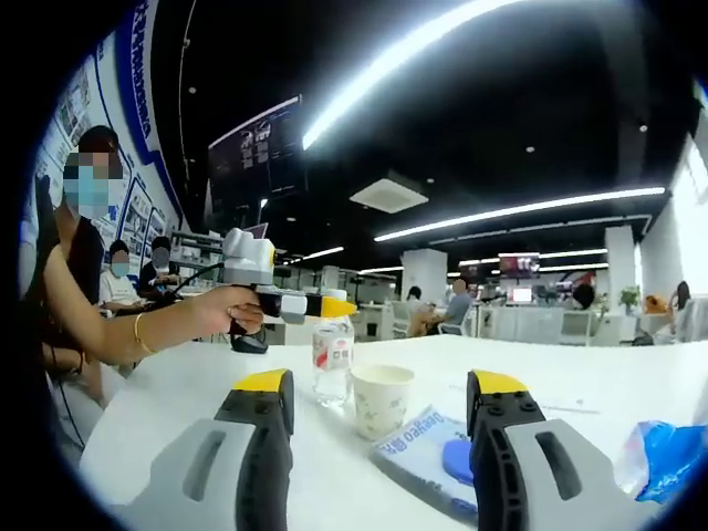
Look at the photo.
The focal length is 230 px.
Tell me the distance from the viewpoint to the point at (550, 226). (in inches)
155.0 in
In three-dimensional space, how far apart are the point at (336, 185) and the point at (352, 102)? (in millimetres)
2018 mm
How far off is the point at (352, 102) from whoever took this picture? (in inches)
68.2 in
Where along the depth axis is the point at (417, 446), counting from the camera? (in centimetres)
18.7 cm
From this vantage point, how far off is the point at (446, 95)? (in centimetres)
179.9 cm
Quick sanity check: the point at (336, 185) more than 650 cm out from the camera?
no
